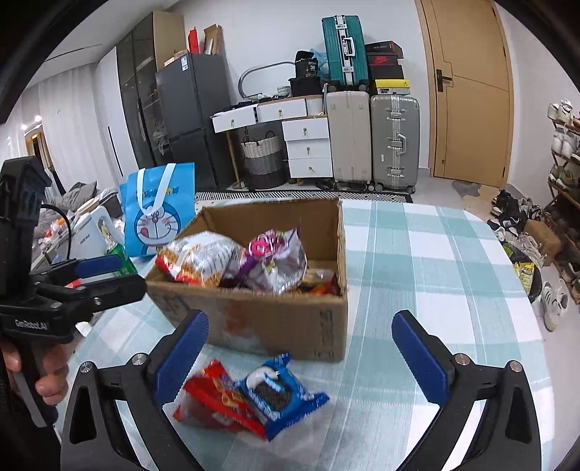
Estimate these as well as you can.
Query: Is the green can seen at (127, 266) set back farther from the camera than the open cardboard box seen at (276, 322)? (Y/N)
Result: Y
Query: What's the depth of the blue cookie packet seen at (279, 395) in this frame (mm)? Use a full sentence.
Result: The camera sees the blue cookie packet seen at (279, 395) at a depth of 186 millimetres.
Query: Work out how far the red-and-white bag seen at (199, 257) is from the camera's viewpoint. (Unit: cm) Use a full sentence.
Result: The camera sees the red-and-white bag seen at (199, 257) at a depth of 22.9 centimetres.
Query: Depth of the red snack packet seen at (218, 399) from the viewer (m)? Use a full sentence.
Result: The camera is separated from the red snack packet seen at (218, 399) by 0.161 metres.
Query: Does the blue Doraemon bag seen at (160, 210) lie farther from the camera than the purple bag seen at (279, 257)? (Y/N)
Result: Y
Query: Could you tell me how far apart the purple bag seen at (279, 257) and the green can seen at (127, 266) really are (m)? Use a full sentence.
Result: Measured point to point, the purple bag seen at (279, 257) and the green can seen at (127, 266) are 0.634 metres apart.
